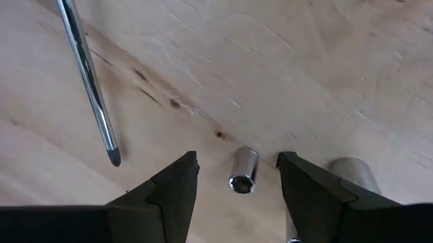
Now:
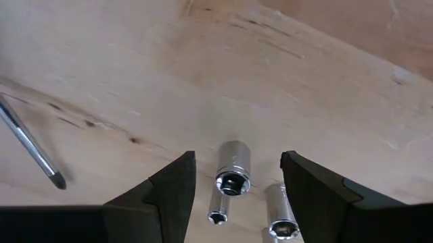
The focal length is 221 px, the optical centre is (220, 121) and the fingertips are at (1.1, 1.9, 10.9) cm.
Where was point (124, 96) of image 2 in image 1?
[232, 82]
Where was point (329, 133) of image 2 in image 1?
out of view
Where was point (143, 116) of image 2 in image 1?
[243, 110]
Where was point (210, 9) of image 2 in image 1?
[404, 1]
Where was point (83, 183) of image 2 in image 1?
[137, 163]
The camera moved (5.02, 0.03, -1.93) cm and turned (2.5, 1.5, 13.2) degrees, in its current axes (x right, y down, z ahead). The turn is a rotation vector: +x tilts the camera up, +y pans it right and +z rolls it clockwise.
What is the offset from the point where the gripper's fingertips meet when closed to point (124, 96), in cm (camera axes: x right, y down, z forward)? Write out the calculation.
Same point in image 1: (232, 82)
Lens distortion: small
Without the rotation = (232, 82) rotated by (-2.5, -1.5, -13.2) degrees = (218, 91)
Shift in x = 218 - 124 = 94 px
Pixels from centre = 218 - 220 = -2 px
Depth = (focal length × move right - pixels from centre × move ahead) / shift = (221 × 5.02 - (-2) × (-1.93)) / 94 = (1109.42 - 3.86) / 94 = 1105.56 / 94 = 11.8 cm
Right of the camera = (x - centre x) × depth / focal length = (124 - 220) × 11.8 / 221 = -5.1 cm
Down from the camera = (y - centre y) × depth / focal length = (96 - 121) × 11.8 / 221 = -1.3 cm
Offset = (right, down, depth) - fingertips = (-5.1, -1.3, 11.8) - (1.1, 1.9, 10.9) = (-6.2, -3.2, 0.9) cm
Between the fingers? no
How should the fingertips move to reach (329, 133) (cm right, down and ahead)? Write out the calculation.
Same point in image 1: out of view, so can't triangulate
Depth by eye ≈ 11.3 cm
Right of the camera = (x - centre x) × depth / focal length = (329 - 220) × 11.3 / 221 = 5.6 cm
Down from the camera = (y - centre y) × depth / focal length = (133 - 121) × 11.3 / 221 = 0.6 cm
Offset = (right, down, depth) - fingertips = (5.6, 0.6, 11.3) - (1.1, 1.9, 10.9) = (4.5, -1.3, 0.4) cm
Between the fingers? maybe
